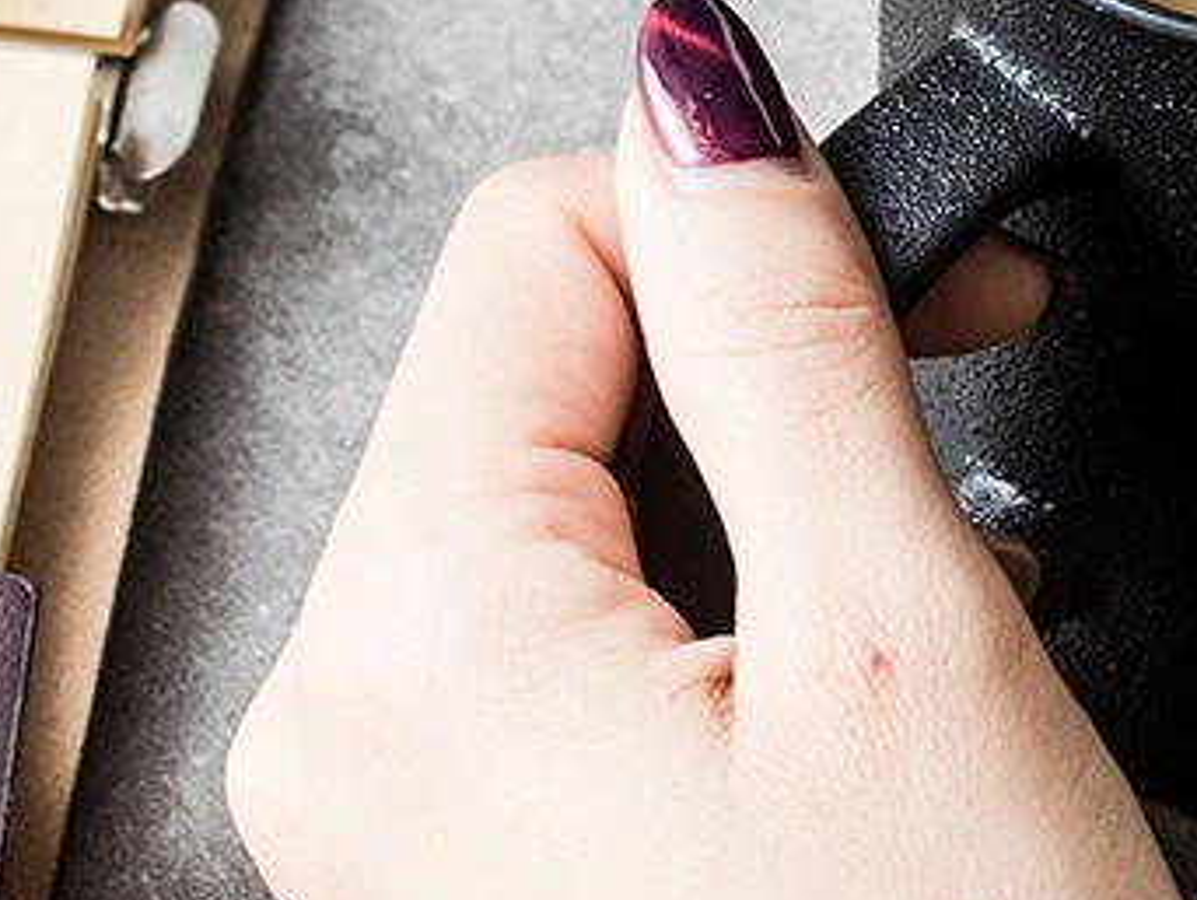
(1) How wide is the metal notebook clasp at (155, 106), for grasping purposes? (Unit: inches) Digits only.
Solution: 0.3
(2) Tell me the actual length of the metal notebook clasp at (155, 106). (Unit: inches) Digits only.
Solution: 0.8
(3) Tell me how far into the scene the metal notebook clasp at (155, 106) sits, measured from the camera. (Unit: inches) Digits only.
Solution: 20.0
